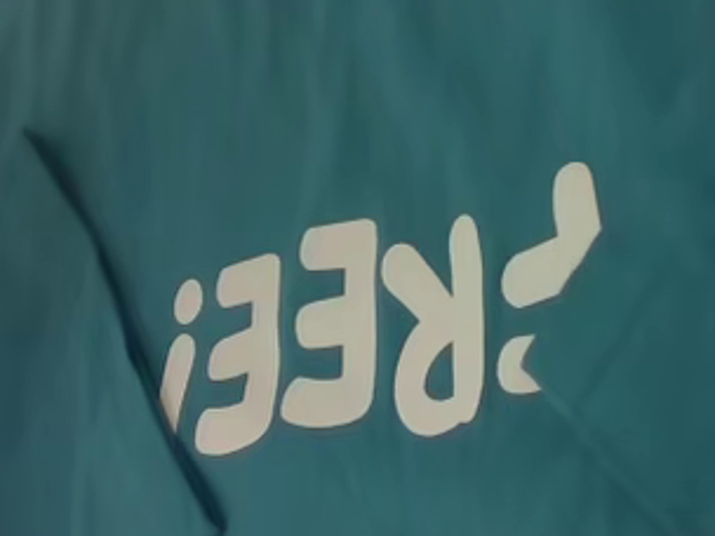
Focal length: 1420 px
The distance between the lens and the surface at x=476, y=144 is 13.4in.
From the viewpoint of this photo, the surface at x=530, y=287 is 12.6in away.
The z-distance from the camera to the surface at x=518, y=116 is 13.0in.
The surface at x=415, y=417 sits 13.5in from the camera.
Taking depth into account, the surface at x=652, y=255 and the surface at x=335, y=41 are 5.3in apart.
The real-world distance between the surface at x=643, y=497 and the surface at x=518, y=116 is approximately 3.8in.
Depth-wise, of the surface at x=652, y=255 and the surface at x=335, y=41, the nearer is the surface at x=652, y=255.
